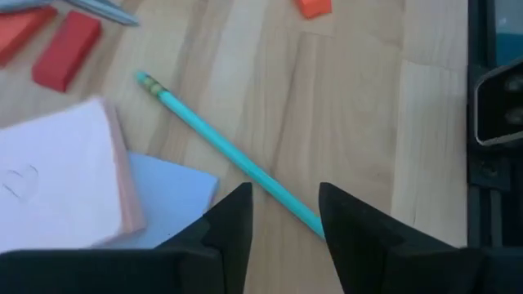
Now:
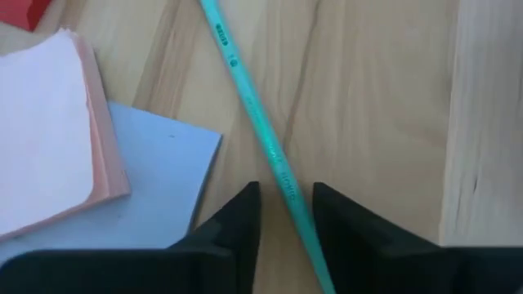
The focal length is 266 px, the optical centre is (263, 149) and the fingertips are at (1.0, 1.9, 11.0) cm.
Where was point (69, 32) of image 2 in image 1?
[98, 98]
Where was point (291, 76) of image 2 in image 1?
[273, 133]
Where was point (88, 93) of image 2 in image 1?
[113, 144]
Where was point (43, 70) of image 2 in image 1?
[79, 128]
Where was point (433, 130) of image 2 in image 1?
[382, 172]
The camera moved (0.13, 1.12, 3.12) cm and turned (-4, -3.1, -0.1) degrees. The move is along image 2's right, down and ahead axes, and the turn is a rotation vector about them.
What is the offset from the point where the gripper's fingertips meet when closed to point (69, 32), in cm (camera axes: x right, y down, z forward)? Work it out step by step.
In image 1: (98, 98)
Lens distortion: small
Corrected for the turn = (98, 98) rotated by (4, 3.1, 0.1) degrees = (115, 80)
Shift in y = 80 - 32 = 48 px
Pixels from centre = 80 - 149 = -69 px
Depth = (focal length * move down - pixels from centre * move ahead) / shift = (266 * 1.12 - (-69) * 3.12) / 48 = (297.92 - (-215.28)) / 48 = 513.2 / 48 = 10.7 cm
Right of the camera = (x - centre x) * depth / focal length = (69 - 263) * 10.7 / 266 = -7.8 cm
Down from the camera = (y - centre y) * depth / focal length = (32 - 149) * 10.7 / 266 = -4.7 cm
From the fingertips = (right, down, depth) - fingertips = (-7.8, -4.7, 10.7) - (1.0, 1.9, 11.0) = (-8.8, -6.6, -0.3) cm
Would the fingertips close on that exact spot? no
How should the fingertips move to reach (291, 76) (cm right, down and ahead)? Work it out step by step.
In image 1: (273, 133)
Lens distortion: small
Corrected for the turn = (273, 133) rotated by (4, 3.1, 0.1) degrees = (288, 114)
Shift in y = 114 - 76 = 38 px
Pixels from centre = 114 - 149 = -35 px
Depth = (focal length * move down - pixels from centre * move ahead) / shift = (266 * 1.12 - (-35) * 3.12) / 38 = (297.92 - (-109.2)) / 38 = 407.12 / 38 = 10.7 cm
Right of the camera = (x - centre x) * depth / focal length = (291 - 263) * 10.7 / 266 = 1.1 cm
Down from the camera = (y - centre y) * depth / focal length = (76 - 149) * 10.7 / 266 = -2.9 cm
From the fingertips = (right, down, depth) - fingertips = (1.1, -2.9, 10.7) - (1.0, 1.9, 11.0) = (0.1, -4.8, -0.3) cm
Would the fingertips close on that exact spot? no
